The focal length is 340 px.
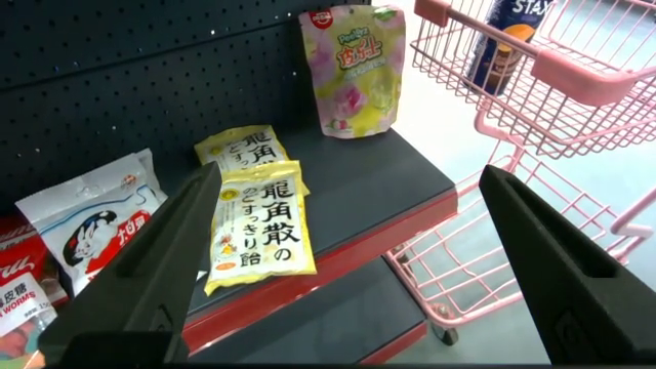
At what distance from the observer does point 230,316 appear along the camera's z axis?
1.308 feet

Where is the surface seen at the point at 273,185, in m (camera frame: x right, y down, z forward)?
(-0.077, -0.010, 0.484)

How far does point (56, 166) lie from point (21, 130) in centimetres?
6.4

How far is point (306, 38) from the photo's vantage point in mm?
503

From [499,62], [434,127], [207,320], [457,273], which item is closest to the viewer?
[207,320]

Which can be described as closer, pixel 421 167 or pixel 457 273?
pixel 421 167

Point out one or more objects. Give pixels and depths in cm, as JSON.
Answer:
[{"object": "perforated back panel", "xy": [122, 92], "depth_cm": 46.9}]

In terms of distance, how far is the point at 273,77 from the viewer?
56.6 cm

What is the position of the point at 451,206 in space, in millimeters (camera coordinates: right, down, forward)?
(192, 22, 516)

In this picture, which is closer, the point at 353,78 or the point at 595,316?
the point at 595,316

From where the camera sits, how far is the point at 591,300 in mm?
74

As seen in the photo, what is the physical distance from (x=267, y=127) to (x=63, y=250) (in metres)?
0.338

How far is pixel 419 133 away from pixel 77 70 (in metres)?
1.212

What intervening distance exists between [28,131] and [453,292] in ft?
3.136

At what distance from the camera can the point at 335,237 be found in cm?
45.2

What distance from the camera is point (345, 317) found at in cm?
78.1

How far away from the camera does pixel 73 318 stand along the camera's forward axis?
68mm

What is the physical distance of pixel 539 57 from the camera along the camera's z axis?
1.163ft
